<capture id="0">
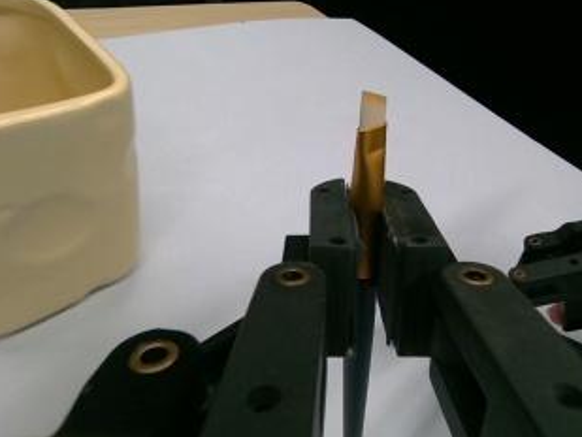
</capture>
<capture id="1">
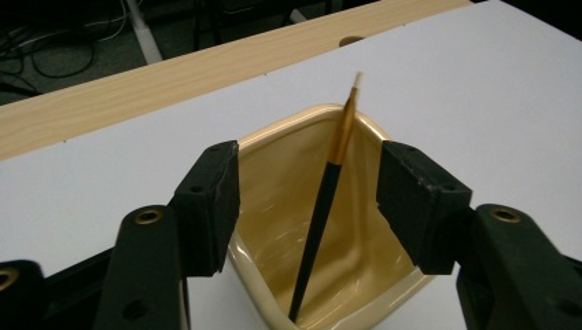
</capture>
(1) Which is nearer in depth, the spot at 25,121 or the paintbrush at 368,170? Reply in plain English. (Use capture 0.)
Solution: Of the spot at 25,121 and the paintbrush at 368,170, the one in front from the camera's view is the paintbrush at 368,170.
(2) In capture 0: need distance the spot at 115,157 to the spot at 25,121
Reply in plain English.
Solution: Measured in 3D, the distance from the spot at 115,157 to the spot at 25,121 is 3.5 cm.
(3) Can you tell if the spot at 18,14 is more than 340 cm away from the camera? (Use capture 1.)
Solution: no
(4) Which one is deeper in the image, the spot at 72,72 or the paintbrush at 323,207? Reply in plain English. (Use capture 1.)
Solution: Of the paintbrush at 323,207 and the spot at 72,72, the camera is farther from the spot at 72,72.
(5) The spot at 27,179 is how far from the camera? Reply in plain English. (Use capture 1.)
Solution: The depth of the spot at 27,179 is 23.8 cm.
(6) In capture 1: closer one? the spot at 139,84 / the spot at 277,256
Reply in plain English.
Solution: Between the spot at 139,84 and the spot at 277,256, the one that comes first in depth is the spot at 277,256.
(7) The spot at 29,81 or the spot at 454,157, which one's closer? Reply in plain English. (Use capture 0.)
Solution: Between the spot at 454,157 and the spot at 29,81, the lens is nearest to the spot at 29,81.
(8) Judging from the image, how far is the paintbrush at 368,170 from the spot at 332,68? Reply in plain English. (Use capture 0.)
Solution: In the real scene, the paintbrush at 368,170 and the spot at 332,68 are separated by 38.3 cm, point to point.
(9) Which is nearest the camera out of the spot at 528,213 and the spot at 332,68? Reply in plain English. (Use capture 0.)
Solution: Comparing the spot at 528,213 with the spot at 332,68, the nearer to the camera is the spot at 528,213.
